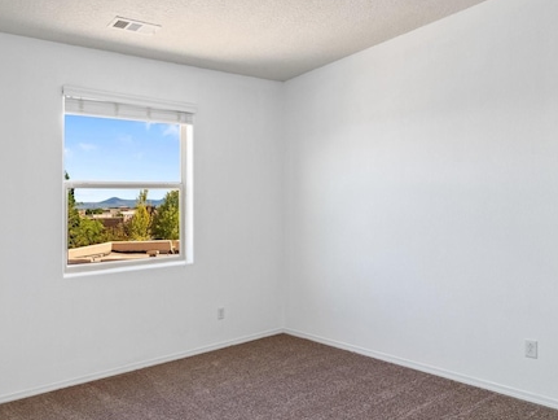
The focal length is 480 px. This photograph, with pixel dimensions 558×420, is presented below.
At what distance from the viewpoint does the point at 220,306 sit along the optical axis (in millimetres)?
4556

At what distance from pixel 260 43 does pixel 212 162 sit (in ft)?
3.94

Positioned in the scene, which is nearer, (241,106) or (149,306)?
(149,306)

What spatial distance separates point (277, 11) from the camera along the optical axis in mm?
3276

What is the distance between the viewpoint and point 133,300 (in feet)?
12.9

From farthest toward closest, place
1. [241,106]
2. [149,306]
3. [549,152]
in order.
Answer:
[241,106] > [149,306] > [549,152]

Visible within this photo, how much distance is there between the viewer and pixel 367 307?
428 cm

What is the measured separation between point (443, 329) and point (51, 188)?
10.4ft

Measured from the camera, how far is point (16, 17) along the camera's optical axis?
3039mm

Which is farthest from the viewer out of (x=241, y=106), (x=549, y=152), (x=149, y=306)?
(x=241, y=106)

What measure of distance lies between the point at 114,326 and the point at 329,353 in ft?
6.23

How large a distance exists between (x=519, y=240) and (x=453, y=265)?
50cm

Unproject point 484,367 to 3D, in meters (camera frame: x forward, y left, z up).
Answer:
(3.52, -1.43, -1.11)

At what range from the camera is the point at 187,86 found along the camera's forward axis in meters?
4.33

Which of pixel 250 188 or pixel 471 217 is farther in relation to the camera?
pixel 250 188

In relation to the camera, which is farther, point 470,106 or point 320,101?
point 320,101

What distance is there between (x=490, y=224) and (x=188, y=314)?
8.43 feet

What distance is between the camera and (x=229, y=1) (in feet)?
10.1

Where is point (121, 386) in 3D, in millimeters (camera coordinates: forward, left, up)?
(3480, 1190, -1330)

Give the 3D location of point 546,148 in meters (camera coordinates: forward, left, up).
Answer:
(3.22, -1.68, 0.39)

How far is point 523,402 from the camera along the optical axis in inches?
128

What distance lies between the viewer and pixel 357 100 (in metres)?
4.36

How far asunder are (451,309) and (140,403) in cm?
235
